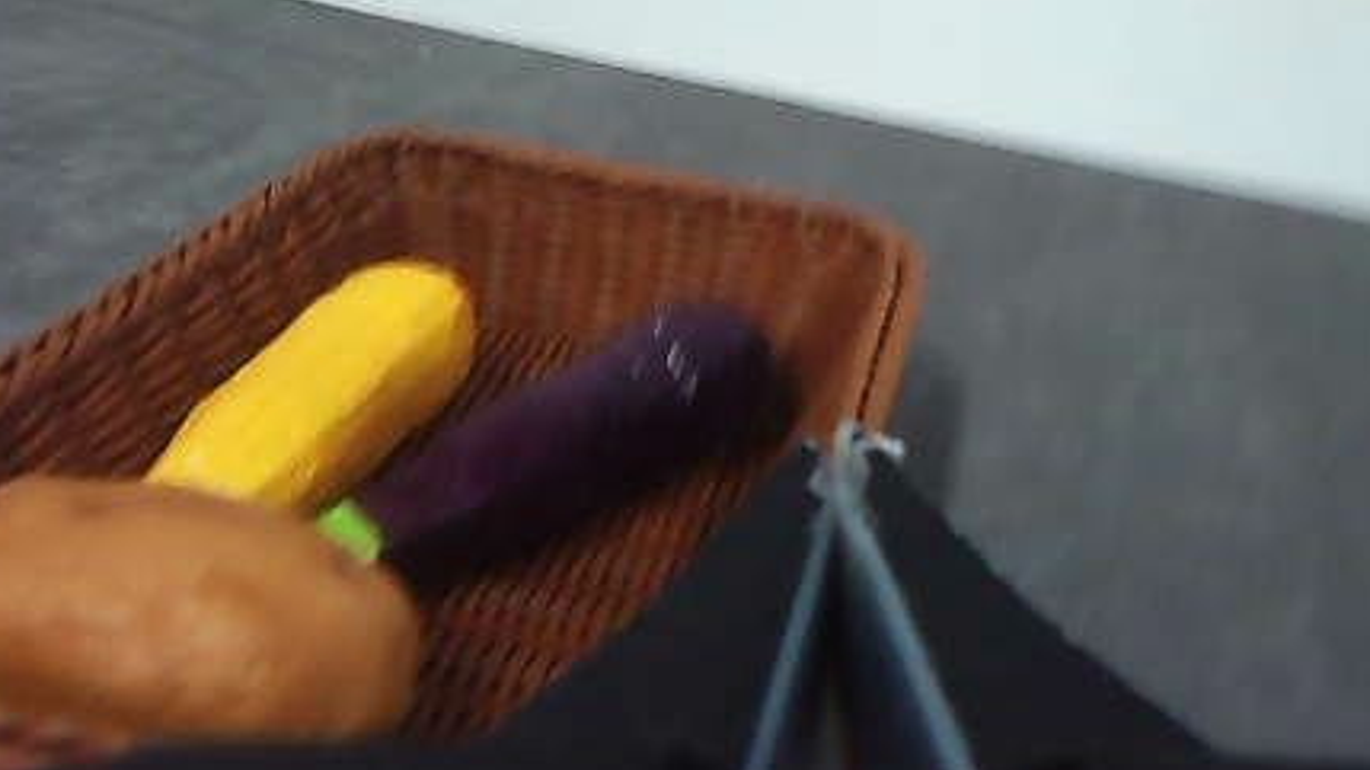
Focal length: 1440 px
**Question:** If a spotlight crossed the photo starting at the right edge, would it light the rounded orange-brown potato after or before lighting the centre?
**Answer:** after

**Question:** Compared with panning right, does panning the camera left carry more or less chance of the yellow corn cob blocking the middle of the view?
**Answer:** more

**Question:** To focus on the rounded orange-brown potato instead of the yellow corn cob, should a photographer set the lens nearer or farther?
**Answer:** nearer

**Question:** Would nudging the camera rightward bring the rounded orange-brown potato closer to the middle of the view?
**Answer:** no

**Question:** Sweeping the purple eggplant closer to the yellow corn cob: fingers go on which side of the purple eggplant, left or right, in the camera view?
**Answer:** right

